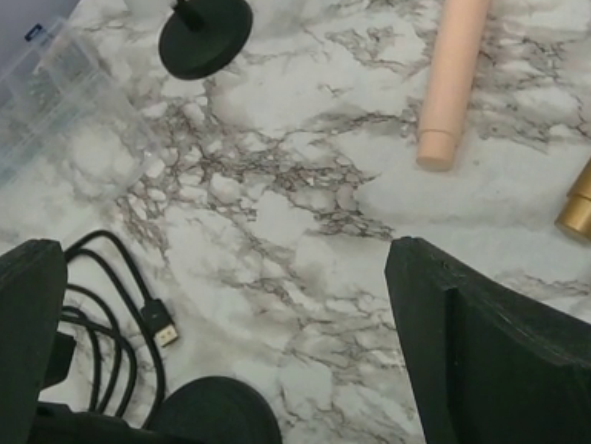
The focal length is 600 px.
> The spot at pixel 149,280 and the spot at pixel 171,420: which is further from the camera?
the spot at pixel 149,280
> Is the spot at pixel 557,375 more remote from the camera than the spot at pixel 356,200? (yes/no)
no
> What's the distance from my viewpoint to the spot at pixel 573,162?
16.4 inches
> How far away from the viewer does the spot at pixel 352,424 sit?
16.2 inches
> How far does the camera sit from the spot at pixel 238,412?
17.0 inches
> The spot at pixel 573,162 to the spot at pixel 557,375, how far?
15.0 inches
> Determine the distance from the spot at pixel 149,280 to the spot at pixel 171,420.
5.1 inches
> Estimate, in the real 3D scene, the distance from the spot at pixel 356,200 to the spot at pixel 352,424.
6.4 inches
